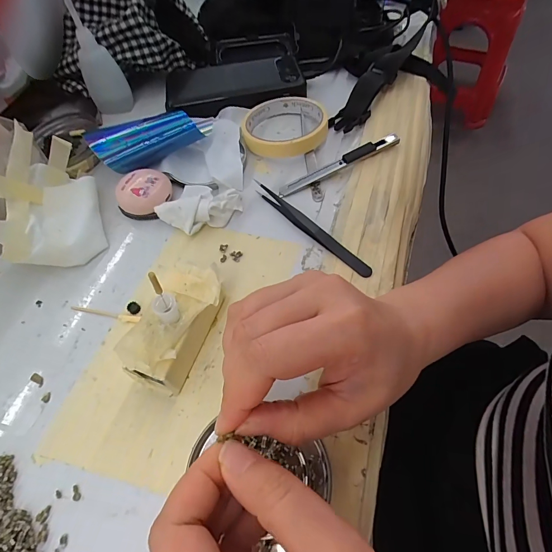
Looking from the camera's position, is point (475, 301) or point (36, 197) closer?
point (475, 301)

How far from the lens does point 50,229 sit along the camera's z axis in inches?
10.84

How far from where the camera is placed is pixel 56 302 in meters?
0.27

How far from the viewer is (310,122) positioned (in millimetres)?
378

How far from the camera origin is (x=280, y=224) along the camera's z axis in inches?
11.93

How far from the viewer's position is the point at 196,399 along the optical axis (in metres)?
0.23

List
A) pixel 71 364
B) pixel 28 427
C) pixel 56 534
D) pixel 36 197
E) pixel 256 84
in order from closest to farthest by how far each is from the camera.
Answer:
pixel 56 534, pixel 28 427, pixel 71 364, pixel 36 197, pixel 256 84

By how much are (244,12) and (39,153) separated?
0.32 metres

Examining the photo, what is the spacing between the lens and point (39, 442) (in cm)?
21.5

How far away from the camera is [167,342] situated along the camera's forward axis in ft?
0.69

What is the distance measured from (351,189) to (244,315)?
0.20 meters

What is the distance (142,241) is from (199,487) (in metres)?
0.22

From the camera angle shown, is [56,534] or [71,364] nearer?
[56,534]

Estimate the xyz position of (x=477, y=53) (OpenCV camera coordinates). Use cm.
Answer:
(103.8, -114.4, 176.0)

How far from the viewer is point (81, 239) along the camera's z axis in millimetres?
290

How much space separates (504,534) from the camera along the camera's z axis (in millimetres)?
238

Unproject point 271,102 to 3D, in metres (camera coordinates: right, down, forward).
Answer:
(-0.005, -0.191, 0.376)

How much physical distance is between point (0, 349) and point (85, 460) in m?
0.11

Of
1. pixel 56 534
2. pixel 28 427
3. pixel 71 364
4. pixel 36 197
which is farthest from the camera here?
pixel 36 197

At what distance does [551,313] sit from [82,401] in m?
0.39

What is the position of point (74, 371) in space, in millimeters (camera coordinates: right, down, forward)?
(-141, 67, 239)

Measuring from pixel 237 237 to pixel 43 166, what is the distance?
17.8cm

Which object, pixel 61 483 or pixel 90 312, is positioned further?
pixel 90 312
